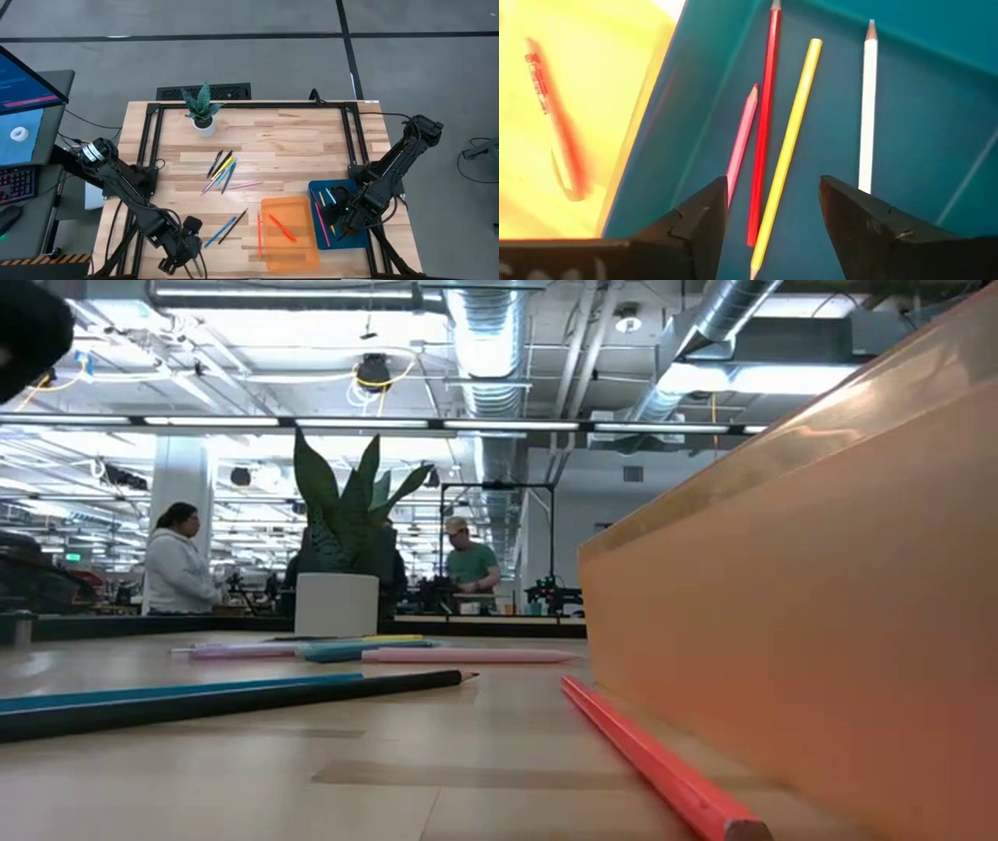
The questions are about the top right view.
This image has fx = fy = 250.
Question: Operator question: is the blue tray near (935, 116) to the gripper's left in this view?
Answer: no

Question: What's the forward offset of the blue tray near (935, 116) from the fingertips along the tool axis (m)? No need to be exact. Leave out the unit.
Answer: 0.05

